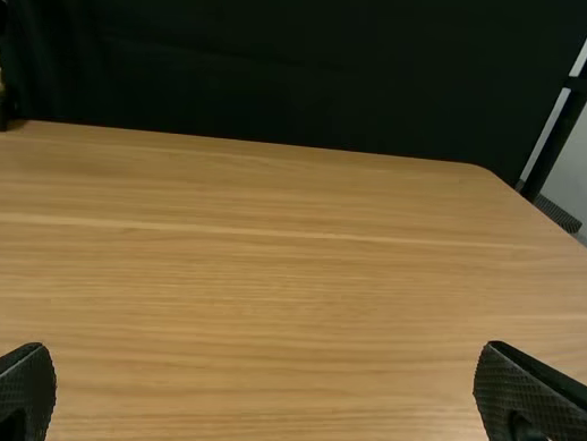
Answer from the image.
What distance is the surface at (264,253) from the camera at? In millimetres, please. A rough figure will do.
Roughly 399 mm
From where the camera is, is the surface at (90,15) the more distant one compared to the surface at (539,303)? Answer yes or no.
Yes
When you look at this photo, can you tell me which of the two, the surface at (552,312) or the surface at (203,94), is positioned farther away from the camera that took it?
The surface at (203,94)
